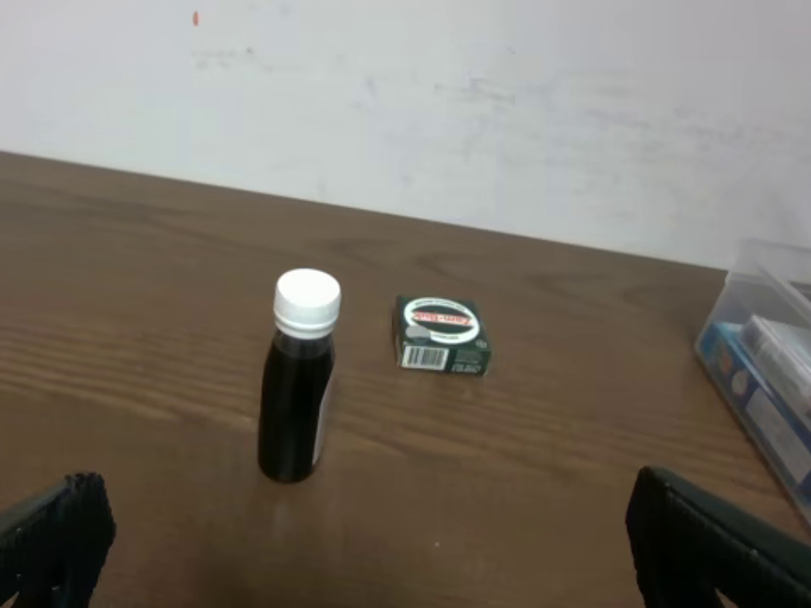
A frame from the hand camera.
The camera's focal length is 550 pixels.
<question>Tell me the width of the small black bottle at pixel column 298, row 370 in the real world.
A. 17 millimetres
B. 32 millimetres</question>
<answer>B.</answer>
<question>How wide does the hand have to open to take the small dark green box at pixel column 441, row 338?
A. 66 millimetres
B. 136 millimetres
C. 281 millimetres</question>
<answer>A.</answer>
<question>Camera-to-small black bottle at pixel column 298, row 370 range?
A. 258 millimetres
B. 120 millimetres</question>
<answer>A.</answer>
